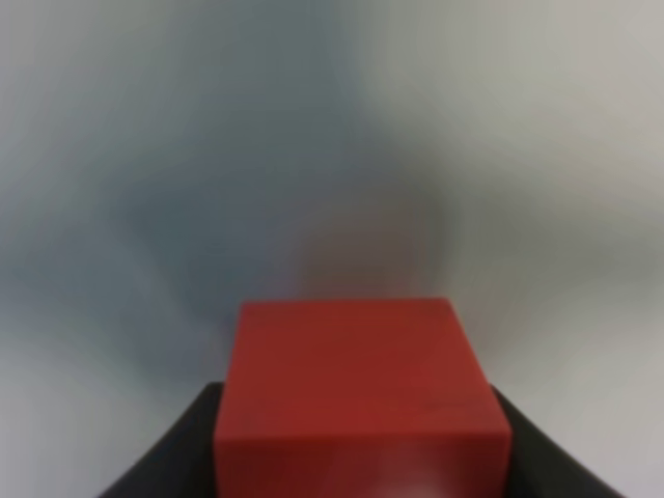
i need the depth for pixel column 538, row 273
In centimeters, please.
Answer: 12.9 centimeters
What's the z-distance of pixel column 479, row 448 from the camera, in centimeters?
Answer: 8.8 centimeters
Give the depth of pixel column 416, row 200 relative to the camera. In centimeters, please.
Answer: 12.2 centimeters
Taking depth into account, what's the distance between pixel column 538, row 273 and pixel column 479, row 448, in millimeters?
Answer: 52 millimeters
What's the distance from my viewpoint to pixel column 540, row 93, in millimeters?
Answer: 114 millimeters
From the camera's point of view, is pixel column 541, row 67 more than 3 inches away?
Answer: Yes
